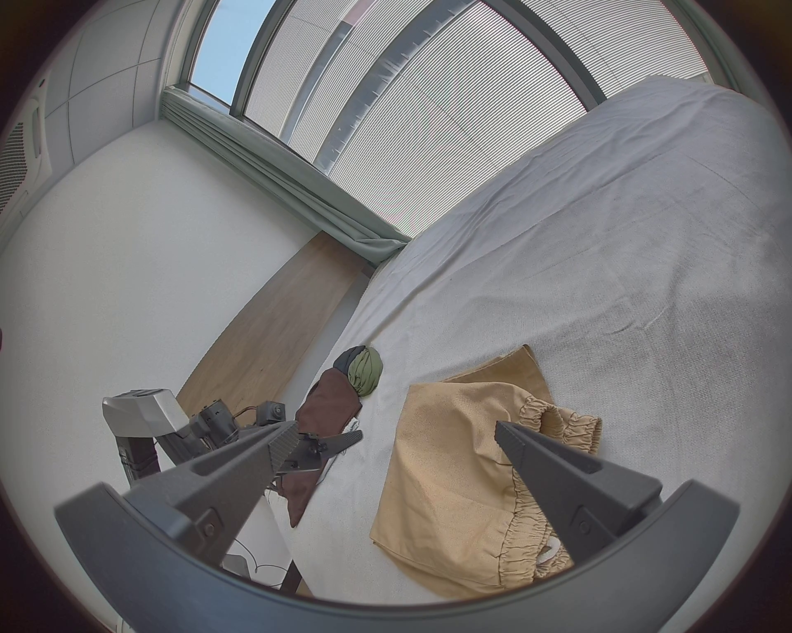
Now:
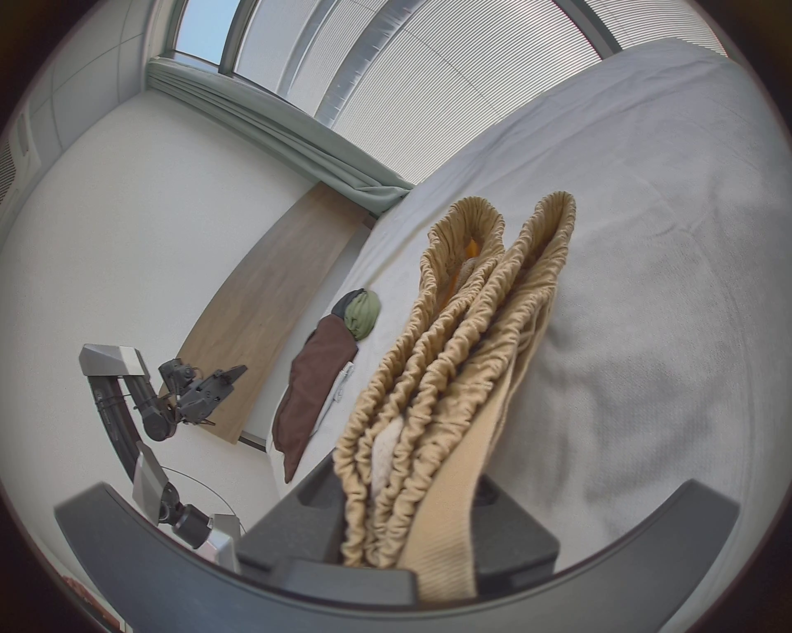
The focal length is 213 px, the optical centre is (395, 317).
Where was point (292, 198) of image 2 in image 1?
[295, 246]
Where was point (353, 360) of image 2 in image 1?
[357, 416]
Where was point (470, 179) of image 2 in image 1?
[462, 245]
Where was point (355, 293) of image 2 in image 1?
[357, 350]
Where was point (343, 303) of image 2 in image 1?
[346, 359]
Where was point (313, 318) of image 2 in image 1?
[312, 366]
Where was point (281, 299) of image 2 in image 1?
[282, 346]
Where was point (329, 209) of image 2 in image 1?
[330, 258]
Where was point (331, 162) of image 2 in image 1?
[333, 214]
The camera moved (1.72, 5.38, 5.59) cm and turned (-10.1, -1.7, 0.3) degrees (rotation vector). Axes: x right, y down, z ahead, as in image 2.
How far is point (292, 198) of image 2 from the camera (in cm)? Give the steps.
Same point in image 1: (295, 246)
Lens distortion: too large to triangulate
Estimated depth ~ 109.7 cm
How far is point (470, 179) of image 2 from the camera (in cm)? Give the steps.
Same point in image 1: (462, 245)
Lens distortion: too large to triangulate
Estimated depth ~ 48.8 cm
